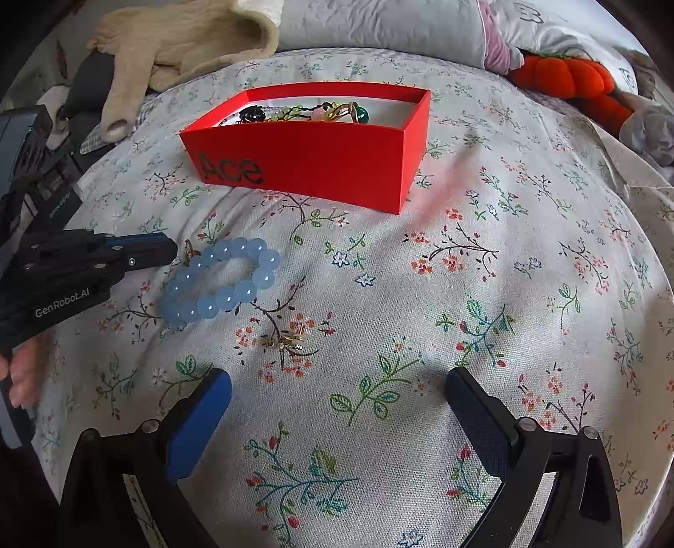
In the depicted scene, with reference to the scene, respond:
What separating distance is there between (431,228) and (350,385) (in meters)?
0.100

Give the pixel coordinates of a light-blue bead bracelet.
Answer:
(219, 281)

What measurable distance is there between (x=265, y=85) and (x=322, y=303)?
0.466 m

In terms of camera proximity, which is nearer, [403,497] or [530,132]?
[403,497]

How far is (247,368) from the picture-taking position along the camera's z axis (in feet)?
0.354

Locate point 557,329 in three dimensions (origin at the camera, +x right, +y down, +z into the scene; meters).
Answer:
(0.124, 0.028, 0.106)

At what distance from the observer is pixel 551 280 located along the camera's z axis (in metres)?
0.123

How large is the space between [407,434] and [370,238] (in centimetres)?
10.3

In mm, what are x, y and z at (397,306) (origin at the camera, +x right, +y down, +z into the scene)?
(29, 15, 123)

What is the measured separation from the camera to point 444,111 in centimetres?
29.0

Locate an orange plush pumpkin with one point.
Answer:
(566, 78)

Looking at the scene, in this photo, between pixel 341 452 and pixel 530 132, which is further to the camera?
pixel 530 132

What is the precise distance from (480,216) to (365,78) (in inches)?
13.43

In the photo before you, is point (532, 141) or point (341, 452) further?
point (532, 141)

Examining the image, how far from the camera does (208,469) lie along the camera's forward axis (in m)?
0.076

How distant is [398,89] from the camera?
16.2 centimetres

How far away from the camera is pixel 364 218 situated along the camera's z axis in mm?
155

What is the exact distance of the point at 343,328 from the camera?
11.8 centimetres

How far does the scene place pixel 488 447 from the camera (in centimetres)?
6.0
